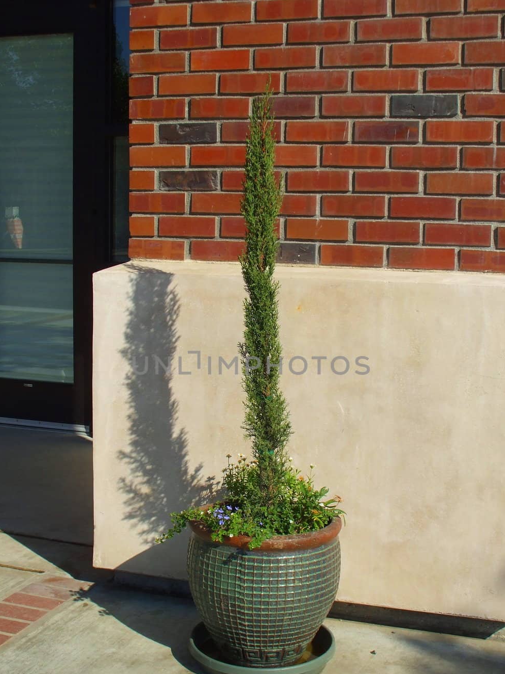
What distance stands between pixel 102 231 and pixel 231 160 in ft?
9.71

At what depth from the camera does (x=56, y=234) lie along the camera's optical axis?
692cm

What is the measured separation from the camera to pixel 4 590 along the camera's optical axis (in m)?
4.02

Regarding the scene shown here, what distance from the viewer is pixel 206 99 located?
12.8 feet

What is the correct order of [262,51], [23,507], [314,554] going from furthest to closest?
[23,507], [262,51], [314,554]

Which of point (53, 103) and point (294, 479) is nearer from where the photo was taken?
point (294, 479)

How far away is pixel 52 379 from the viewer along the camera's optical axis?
703 cm

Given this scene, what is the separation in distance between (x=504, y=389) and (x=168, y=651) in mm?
1625

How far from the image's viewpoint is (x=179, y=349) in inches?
152

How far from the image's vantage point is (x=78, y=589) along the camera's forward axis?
13.4 ft

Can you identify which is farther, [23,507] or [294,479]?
[23,507]

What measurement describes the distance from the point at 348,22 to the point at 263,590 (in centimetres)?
221

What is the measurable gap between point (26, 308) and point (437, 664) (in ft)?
15.2

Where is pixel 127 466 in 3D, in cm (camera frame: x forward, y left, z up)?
(395, 54, -56)

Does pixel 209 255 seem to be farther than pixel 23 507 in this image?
No

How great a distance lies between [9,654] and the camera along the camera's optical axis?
343 centimetres

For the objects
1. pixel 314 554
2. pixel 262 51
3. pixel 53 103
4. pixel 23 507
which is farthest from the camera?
pixel 53 103

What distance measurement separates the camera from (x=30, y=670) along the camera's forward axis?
3.31 meters

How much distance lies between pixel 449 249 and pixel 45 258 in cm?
412

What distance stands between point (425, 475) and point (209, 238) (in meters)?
1.34

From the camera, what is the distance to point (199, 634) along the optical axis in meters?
3.46

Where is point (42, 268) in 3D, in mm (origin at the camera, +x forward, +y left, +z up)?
(7000, 1605, 525)

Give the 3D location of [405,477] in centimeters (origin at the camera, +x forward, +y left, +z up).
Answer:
(360, -60, -55)
